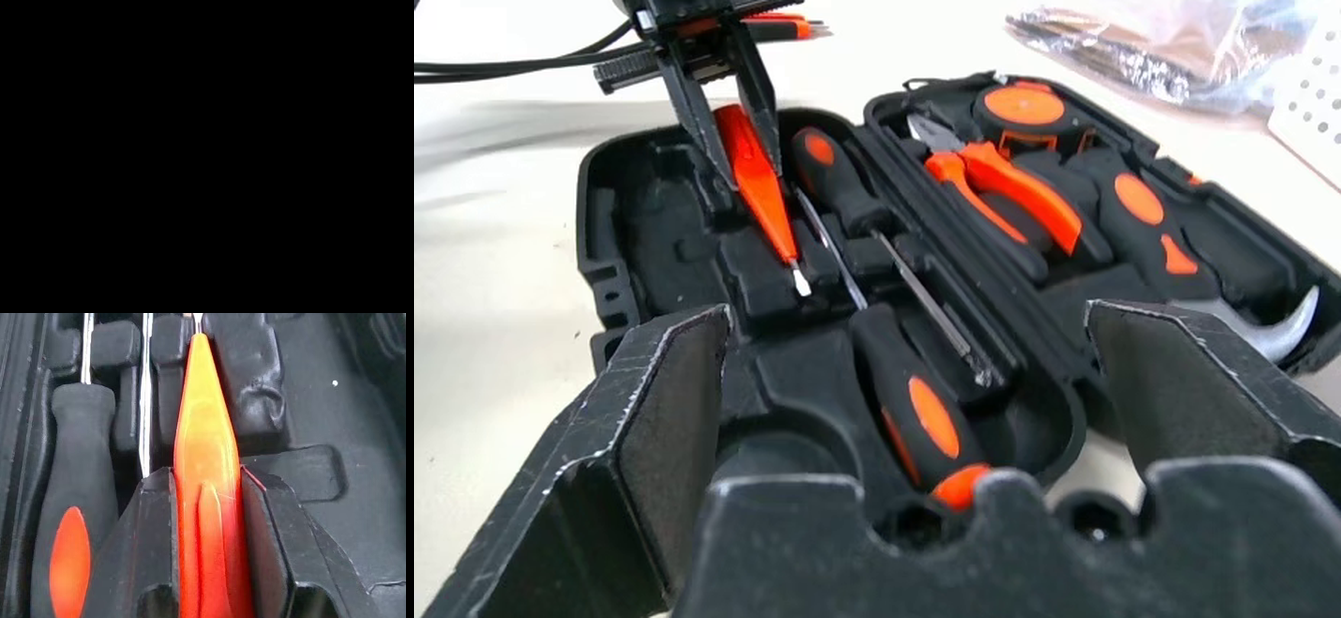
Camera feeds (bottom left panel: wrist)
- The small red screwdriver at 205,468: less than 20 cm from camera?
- yes
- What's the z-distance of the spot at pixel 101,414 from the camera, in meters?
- 0.115 m
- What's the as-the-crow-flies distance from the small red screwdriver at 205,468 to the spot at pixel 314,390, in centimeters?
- 6.5 cm
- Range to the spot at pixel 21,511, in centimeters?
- 10.5 cm
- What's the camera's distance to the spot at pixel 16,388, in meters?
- 0.120 m
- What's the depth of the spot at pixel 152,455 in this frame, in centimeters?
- 11.5 cm
